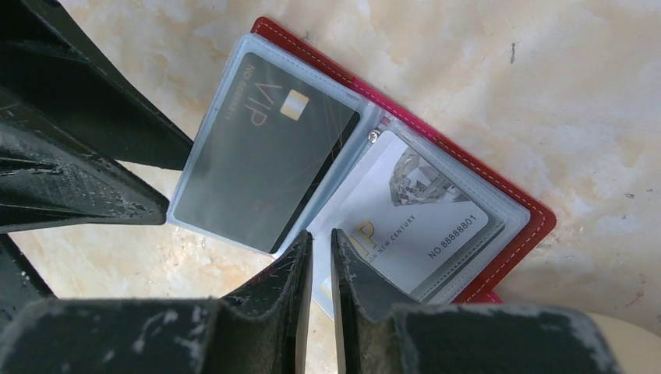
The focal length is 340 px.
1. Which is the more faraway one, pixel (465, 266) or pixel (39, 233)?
pixel (39, 233)
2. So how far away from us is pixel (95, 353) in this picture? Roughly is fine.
3 cm
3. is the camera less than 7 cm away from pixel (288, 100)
no
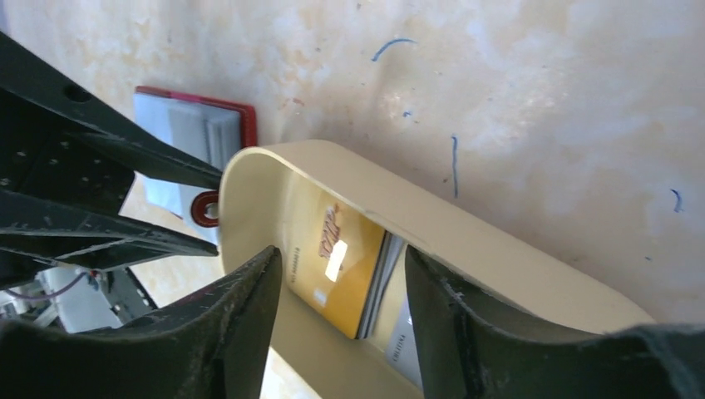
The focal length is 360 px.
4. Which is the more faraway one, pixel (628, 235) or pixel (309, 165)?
pixel (309, 165)
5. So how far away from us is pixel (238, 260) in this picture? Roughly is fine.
19 cm
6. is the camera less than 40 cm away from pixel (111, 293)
no
